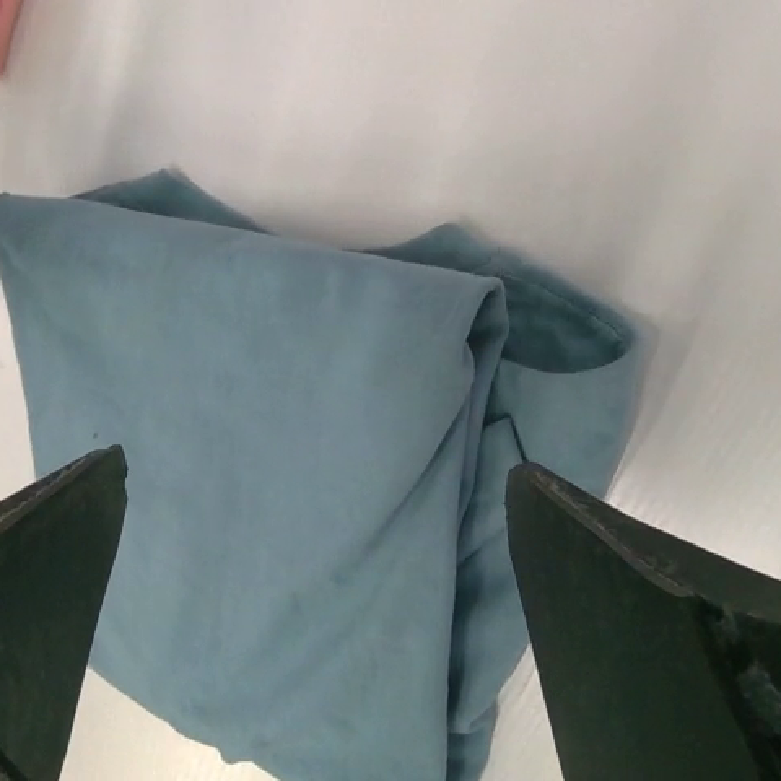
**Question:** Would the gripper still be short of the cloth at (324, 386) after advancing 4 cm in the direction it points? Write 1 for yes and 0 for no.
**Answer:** 1

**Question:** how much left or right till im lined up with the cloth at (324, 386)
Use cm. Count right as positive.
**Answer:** 0.2

